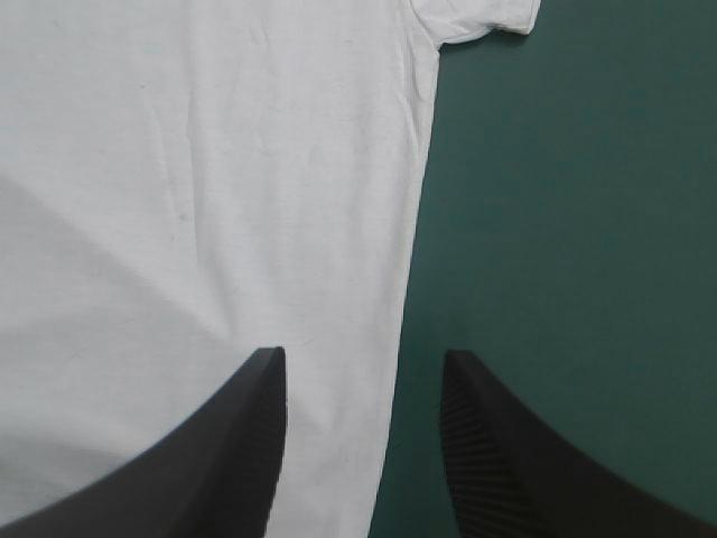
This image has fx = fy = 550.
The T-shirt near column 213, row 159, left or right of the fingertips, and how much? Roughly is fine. Left: 10 cm
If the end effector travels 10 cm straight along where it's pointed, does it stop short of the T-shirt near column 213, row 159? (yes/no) Yes
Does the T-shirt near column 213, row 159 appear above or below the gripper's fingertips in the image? Above
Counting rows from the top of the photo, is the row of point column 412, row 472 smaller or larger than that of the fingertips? Larger
